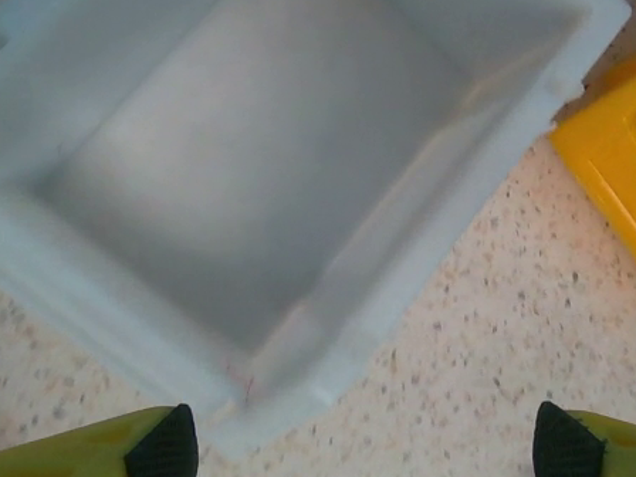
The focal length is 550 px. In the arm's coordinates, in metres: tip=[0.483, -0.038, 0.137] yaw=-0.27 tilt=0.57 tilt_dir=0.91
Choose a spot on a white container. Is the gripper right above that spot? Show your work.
White container: pixel (219, 141)
Where the gripper would land: (322, 377)
Offset right in the image ≈ -0.028 m
Offset up in the image ≈ 0.075 m
Image right, in the arm's axes = (cos(yaw), sin(yaw)) = (cos(-0.27), sin(-0.27)) = (0.964, -0.267)
Image up, in the arm's axes = (-sin(yaw), cos(yaw)) = (0.267, 0.964)
Move = offset right × image right + offset up × image up = -0.028 × (0.964, -0.267) + 0.075 × (0.267, 0.964) = (-0.007, 0.080) m
Goal = tip + move = (0.483, -0.038) + (-0.007, 0.080) = (0.476, 0.042) m
Distance to move = √((-0.007)² + 0.080²) = 0.080 m
Lined up (within 0.02 m)? 0.080 ≥ 0.02, so no
